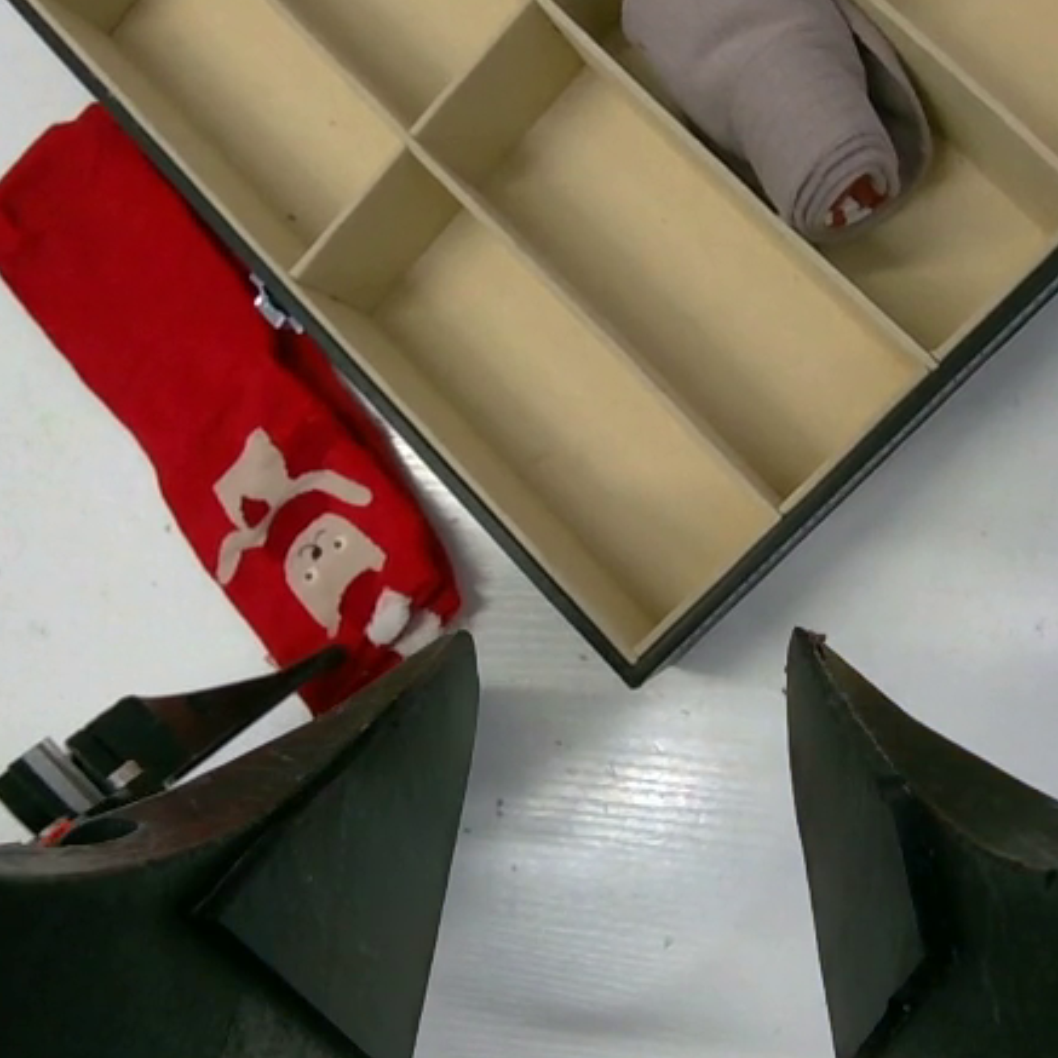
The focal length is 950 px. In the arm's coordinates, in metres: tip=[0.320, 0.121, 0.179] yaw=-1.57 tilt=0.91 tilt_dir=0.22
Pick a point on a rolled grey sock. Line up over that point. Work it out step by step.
Rolled grey sock: pixel (775, 73)
Going straight down, the gripper lands at: (789, 599)
Offset right in the image ≈ 0.005 m
Offset up in the image ≈ 0.145 m
Image right, in the arm's axes = (cos(yaw), sin(yaw)) = (cos(-1.57), sin(-1.57)) = (0.001, -1.000)
Image up, in the arm's axes = (-sin(yaw), cos(yaw)) = (1.000, 0.001)
Move = offset right × image right + offset up × image up = 0.005 × (0.001, -1.000) + 0.145 × (1.000, 0.001) = (0.145, -0.005) m
Goal = tip + move = (0.320, 0.121) + (0.145, -0.005) = (0.465, 0.116) m
Distance to move = √(0.145² + (-0.005)²) = 0.145 m
Lined up before the move (within 0.02 m)? 0.145 ≥ 0.02, so no
